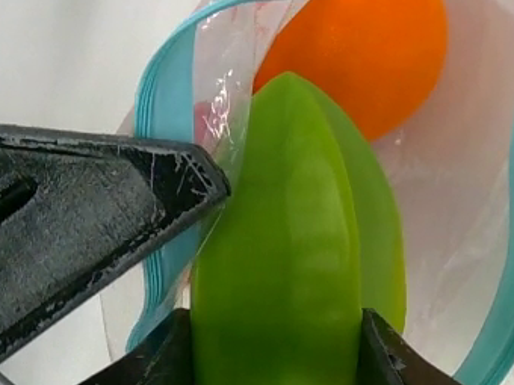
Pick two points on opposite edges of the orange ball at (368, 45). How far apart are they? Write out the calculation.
Actual size ≈ 6.0 cm
Opposite edges: (296, 15), (439, 75)
Apparent size = √((439 − 296)² + (75 − 15)²) = 155 px
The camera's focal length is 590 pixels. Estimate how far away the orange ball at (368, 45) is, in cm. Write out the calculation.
Distance from the camera = focal length × actual size ÷ apparent size = 590 × 6.0 ÷ 155 = 22.8 cm
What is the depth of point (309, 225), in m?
0.130
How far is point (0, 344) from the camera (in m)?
0.113
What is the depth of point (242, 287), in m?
0.130
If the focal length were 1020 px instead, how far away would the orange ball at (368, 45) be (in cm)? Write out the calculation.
Distance from the camera = focal length × actual size ÷ apparent size = 1020 × 6.0 ÷ 155 = 39.5 cm
